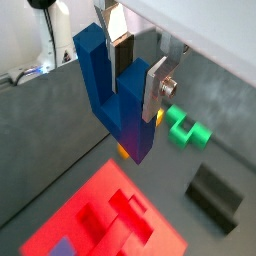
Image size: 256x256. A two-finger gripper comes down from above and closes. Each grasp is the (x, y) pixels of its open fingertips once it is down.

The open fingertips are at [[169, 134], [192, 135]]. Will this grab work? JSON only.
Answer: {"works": false, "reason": "too_narrow"}

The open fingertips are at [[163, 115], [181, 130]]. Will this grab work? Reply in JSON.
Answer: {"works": true}

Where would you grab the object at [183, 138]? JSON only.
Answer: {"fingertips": [[170, 126], [191, 143]]}

